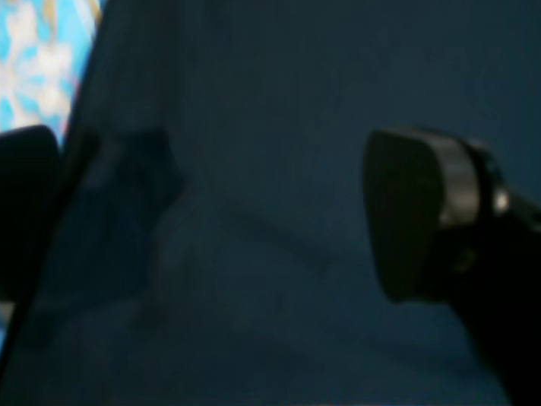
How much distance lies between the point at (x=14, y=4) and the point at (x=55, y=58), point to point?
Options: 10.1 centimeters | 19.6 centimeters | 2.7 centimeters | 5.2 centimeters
2.7 centimeters

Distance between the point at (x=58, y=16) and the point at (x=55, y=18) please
0.2 centimeters.

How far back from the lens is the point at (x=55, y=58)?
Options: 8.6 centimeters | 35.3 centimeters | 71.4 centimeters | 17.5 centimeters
17.5 centimeters

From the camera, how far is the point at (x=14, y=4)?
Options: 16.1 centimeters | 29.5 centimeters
16.1 centimeters

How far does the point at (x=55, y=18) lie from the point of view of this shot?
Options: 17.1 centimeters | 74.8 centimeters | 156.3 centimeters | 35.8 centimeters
17.1 centimeters

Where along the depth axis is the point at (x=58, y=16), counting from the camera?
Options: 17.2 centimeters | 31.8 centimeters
17.2 centimeters

